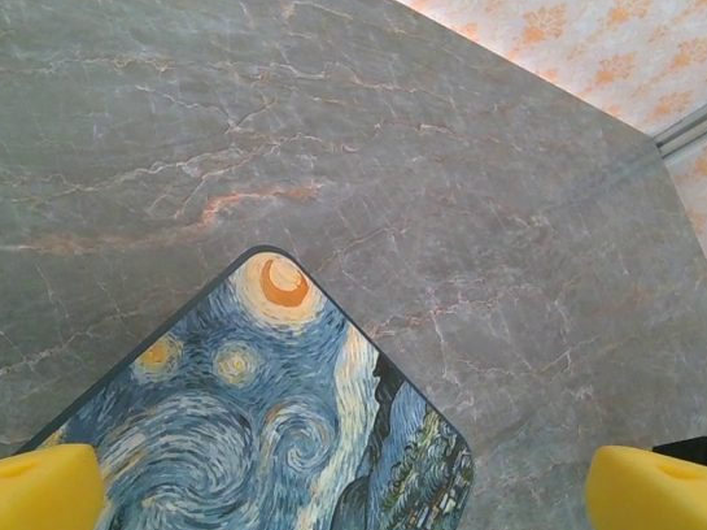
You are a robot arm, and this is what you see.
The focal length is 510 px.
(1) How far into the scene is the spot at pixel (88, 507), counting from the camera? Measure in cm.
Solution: 8.8 cm
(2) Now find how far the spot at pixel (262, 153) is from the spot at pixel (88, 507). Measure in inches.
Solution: 9.9 in
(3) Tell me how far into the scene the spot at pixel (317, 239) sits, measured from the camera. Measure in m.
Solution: 0.309 m
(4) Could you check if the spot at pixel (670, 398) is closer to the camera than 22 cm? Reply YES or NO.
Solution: NO
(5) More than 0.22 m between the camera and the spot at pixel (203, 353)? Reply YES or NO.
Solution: NO
